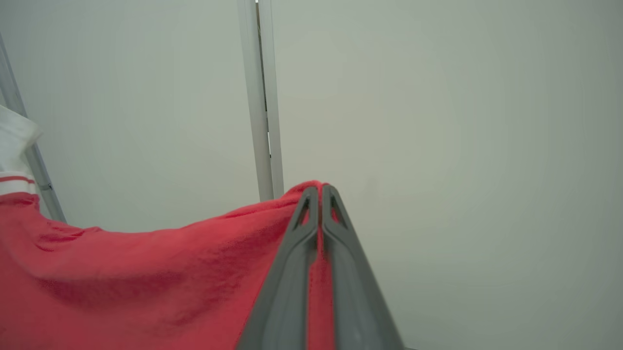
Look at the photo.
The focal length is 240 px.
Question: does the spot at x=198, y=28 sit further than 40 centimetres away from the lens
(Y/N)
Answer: Y

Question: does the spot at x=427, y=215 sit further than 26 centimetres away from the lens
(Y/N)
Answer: Y

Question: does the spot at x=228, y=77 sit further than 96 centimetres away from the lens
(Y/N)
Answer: N

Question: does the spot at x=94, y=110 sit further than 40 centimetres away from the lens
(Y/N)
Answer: Y

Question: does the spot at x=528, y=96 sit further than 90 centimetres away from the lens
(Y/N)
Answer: N

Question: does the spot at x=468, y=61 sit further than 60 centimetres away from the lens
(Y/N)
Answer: N

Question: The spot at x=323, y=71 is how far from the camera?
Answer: 52.6 centimetres

